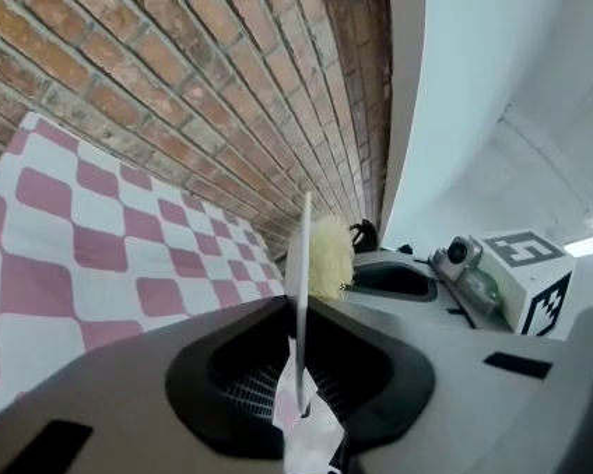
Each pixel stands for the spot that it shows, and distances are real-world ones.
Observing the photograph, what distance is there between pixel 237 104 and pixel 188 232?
1.026 feet

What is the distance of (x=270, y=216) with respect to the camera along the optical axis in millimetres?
897

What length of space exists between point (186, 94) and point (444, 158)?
4.886 feet

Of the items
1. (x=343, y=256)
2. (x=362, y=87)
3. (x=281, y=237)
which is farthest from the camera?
(x=281, y=237)

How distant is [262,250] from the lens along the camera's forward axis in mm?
799

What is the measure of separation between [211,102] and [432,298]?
47.0 centimetres

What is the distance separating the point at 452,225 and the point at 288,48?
339.5 cm

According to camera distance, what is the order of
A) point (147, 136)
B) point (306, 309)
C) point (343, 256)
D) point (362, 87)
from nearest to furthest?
1. point (306, 309)
2. point (343, 256)
3. point (147, 136)
4. point (362, 87)

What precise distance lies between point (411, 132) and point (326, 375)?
763mm

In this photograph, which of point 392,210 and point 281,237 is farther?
point 392,210

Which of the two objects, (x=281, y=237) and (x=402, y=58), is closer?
(x=402, y=58)

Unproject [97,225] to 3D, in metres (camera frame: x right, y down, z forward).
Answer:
(-0.298, -0.002, 0.249)

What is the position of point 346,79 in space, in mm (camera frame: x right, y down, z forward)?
(140, -421, 463)

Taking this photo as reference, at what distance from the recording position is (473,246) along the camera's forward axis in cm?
14.5

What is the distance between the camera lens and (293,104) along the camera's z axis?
1.511 feet

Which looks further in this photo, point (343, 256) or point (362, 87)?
point (362, 87)

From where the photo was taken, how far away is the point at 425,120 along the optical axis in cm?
59.4

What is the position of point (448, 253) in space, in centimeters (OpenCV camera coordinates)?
(12.9, 1.9, 16.3)

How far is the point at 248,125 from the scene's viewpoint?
452mm

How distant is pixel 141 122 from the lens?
311mm

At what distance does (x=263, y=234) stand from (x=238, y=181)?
435 millimetres

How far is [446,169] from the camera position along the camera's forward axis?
1.552 m

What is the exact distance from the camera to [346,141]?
0.719 m
